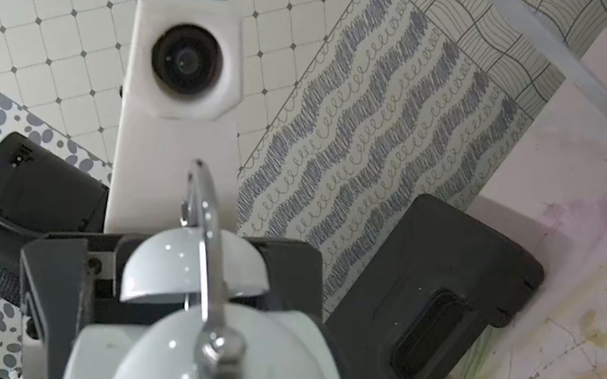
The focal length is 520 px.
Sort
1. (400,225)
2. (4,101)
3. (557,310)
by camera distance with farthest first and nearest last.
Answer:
(400,225) → (4,101) → (557,310)

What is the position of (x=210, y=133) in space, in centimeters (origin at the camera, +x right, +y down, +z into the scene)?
(-3.2, -1.7, 17.2)

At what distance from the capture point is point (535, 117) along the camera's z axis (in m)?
0.740

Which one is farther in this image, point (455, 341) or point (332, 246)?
point (332, 246)

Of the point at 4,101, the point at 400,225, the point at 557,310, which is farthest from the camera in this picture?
the point at 400,225

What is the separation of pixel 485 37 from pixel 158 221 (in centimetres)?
60.9

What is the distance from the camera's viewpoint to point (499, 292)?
0.510 meters

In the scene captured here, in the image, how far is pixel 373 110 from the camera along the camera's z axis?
68.0cm

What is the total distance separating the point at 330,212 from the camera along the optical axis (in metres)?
0.698

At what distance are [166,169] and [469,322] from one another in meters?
0.416

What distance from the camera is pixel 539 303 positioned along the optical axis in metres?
0.517

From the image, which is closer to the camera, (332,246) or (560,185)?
(560,185)

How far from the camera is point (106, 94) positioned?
23.42 inches

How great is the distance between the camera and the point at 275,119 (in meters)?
0.652

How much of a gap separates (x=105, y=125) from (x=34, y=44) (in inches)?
4.32

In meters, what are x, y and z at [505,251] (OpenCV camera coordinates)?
(0.182, 0.057, 0.507)

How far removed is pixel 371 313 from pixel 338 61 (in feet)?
0.927

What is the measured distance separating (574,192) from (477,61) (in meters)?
0.211

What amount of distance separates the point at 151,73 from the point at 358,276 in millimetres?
539

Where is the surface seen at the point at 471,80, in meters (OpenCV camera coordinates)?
(0.203, -0.121, 0.705)

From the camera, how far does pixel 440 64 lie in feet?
2.261

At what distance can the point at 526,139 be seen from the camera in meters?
0.669

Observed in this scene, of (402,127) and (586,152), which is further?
(402,127)
